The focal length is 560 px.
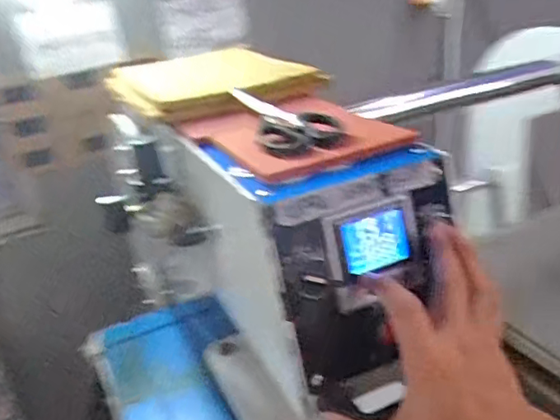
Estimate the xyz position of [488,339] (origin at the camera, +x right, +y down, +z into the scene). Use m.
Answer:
(0.150, 0.093, 0.405)

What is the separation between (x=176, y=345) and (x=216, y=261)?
0.300 metres

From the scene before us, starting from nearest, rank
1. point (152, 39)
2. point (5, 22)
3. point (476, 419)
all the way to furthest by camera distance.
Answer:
point (476, 419) < point (5, 22) < point (152, 39)

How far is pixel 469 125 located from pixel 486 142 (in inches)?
4.87

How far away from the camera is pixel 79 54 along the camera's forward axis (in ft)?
3.607

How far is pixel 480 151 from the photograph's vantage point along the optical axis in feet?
3.764

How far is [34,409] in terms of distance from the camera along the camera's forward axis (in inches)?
42.67

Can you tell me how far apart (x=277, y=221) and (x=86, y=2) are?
2.623ft

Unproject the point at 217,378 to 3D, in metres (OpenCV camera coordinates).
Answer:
(-0.071, 0.193, 0.646)

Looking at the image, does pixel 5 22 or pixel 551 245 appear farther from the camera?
pixel 551 245

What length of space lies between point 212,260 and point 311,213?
19.1 centimetres

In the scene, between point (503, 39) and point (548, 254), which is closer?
point (503, 39)

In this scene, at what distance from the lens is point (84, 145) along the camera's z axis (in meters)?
0.997

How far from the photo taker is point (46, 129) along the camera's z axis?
0.999 metres

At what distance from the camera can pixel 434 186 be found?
1.417 ft

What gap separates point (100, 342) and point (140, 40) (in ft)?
1.759

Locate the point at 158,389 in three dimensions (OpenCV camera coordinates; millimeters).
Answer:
(-158, 234, 731)

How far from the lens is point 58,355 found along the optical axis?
3.538 feet

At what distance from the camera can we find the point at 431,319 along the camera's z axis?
385 millimetres

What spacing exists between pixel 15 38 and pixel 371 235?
0.764 m

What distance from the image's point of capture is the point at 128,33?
1014mm

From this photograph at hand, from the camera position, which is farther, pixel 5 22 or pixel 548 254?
pixel 548 254

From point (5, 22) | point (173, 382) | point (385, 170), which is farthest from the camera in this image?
point (5, 22)
